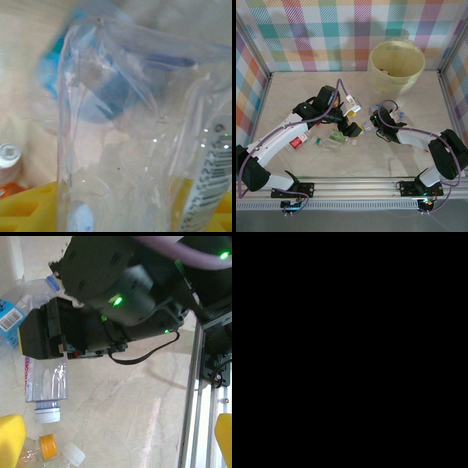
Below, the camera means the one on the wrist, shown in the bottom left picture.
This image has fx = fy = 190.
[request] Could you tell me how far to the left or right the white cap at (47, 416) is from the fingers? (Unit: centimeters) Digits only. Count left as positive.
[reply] 9.3
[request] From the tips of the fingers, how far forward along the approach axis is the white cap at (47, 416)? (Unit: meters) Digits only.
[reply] 0.118
